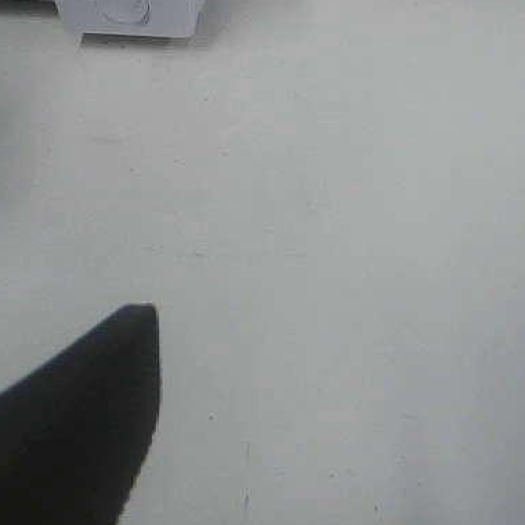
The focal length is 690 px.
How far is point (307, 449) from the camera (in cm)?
34.7
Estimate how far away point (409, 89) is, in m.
0.515
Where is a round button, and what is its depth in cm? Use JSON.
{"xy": [120, 0], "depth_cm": 48.2}
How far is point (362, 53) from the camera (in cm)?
53.6
